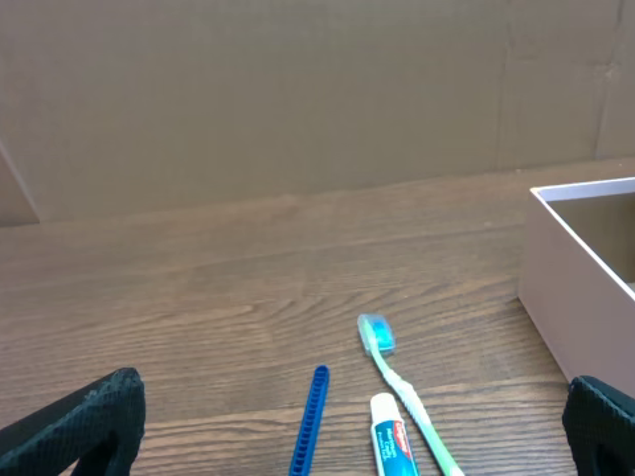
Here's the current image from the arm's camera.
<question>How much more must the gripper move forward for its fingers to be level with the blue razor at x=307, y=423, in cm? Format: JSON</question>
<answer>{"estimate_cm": 12.5}</answer>
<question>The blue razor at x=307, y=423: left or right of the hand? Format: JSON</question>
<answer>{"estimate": "left"}</answer>
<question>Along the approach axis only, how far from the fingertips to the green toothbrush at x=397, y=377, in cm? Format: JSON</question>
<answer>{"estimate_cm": 15.4}</answer>
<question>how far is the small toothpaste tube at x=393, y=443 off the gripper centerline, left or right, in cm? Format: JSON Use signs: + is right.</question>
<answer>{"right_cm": 2.0}</answer>
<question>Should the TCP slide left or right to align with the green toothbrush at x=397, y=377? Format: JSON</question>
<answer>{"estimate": "right"}</answer>
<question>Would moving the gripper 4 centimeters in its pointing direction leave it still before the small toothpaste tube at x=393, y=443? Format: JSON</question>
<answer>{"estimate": true}</answer>
